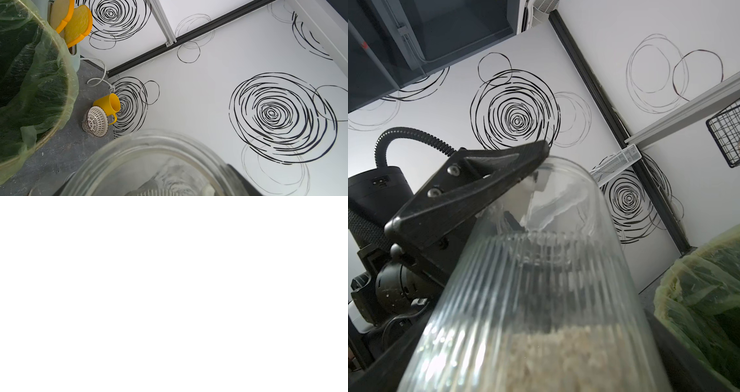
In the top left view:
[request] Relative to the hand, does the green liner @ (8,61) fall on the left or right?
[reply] left
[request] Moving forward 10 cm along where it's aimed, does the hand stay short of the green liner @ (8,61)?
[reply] yep
